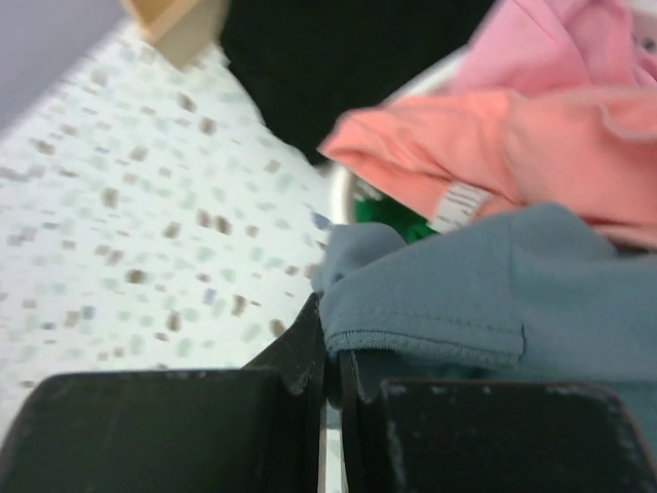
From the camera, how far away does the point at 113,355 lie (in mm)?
408

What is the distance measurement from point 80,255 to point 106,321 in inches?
3.48

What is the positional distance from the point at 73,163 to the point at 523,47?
0.49 m

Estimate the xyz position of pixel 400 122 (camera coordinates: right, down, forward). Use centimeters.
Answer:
(3.8, -7.7, 23.8)

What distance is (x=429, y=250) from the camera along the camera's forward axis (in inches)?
4.77

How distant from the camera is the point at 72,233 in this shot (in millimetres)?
459

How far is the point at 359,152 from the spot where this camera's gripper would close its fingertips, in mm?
132

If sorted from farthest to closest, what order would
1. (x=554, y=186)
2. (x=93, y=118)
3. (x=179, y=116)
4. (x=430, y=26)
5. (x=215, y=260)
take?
(x=93, y=118)
(x=179, y=116)
(x=215, y=260)
(x=430, y=26)
(x=554, y=186)

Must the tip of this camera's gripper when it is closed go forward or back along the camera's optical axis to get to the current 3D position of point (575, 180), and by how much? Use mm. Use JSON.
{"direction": "forward", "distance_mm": 39}

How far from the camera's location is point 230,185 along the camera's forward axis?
1.319 feet

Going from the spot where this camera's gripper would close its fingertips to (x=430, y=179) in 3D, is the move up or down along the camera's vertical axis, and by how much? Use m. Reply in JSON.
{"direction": "up", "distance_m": 0.062}

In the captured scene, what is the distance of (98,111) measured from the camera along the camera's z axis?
484 mm

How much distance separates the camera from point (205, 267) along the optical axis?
1.288 ft

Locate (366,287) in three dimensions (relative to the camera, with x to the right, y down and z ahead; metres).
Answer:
(0.008, 0.009, 0.107)

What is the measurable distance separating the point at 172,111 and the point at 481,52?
34.0 cm

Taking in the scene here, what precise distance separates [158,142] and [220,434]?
0.47 m

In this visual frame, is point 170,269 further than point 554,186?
Yes

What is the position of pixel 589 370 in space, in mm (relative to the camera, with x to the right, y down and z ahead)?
(79, 36, 124)

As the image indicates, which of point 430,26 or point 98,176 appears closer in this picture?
point 430,26

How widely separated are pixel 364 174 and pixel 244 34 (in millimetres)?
206

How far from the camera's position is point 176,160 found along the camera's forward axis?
1.412 ft

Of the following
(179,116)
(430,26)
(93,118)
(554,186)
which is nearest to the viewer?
(554,186)

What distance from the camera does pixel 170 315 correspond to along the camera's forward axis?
39.5cm

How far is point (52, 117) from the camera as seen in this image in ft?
1.67

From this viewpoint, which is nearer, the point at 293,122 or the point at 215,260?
the point at 293,122

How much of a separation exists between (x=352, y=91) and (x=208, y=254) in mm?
204

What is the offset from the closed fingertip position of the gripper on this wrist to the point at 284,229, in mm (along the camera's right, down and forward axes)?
(-46, -39, 224)
